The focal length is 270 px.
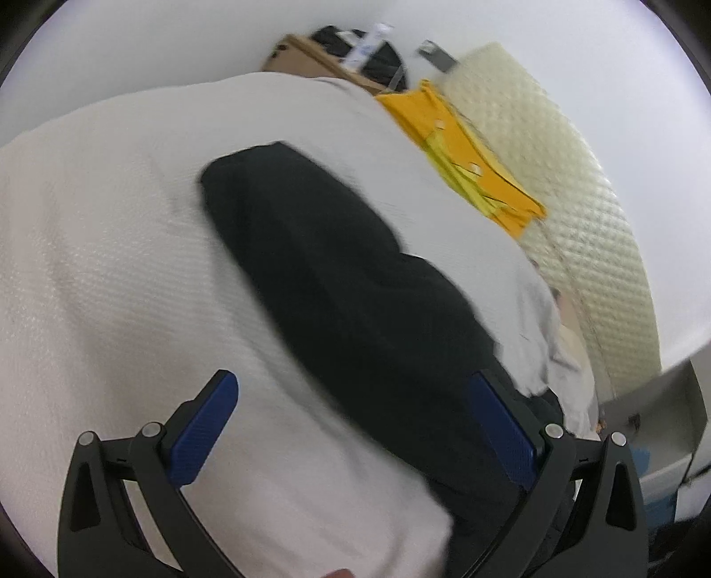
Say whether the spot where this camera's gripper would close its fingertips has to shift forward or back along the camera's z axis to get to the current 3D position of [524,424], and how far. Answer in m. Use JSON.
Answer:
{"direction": "back", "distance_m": 0.062}

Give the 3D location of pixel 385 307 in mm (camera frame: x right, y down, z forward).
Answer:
(25, 11, 207)

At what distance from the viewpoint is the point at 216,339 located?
181 millimetres

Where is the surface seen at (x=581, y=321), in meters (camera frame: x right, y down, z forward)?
(0.973, 0.120, 0.858)

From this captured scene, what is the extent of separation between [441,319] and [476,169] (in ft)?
2.310

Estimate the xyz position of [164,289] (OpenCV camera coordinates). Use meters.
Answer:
(-0.140, -0.003, 0.170)

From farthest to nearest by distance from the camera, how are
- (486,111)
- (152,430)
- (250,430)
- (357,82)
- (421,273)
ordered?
(486,111) → (357,82) → (421,273) → (250,430) → (152,430)

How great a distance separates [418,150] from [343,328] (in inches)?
19.93

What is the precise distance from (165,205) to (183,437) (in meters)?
0.211

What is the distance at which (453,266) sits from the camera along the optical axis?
1.253ft

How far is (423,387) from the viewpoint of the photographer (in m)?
0.188

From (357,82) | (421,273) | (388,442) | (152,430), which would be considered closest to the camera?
(152,430)

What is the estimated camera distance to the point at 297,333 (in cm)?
19.3

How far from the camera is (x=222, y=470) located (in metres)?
0.140

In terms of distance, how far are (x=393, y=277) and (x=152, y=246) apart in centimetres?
20.1

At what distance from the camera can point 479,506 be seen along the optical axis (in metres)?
0.194

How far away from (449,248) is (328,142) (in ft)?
0.818

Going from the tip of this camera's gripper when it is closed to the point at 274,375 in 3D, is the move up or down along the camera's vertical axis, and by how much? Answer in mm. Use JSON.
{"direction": "down", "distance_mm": 27}

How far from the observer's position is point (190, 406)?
0.078m

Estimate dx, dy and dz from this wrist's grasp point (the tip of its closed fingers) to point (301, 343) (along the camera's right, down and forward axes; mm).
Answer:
(-37, 2, 63)

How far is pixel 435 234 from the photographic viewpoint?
1.325 ft

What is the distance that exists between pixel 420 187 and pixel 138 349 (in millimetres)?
468

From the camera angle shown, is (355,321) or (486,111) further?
(486,111)

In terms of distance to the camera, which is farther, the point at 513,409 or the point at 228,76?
the point at 228,76

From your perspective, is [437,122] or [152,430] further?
[437,122]

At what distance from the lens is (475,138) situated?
0.754 meters

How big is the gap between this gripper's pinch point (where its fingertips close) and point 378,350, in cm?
6.2
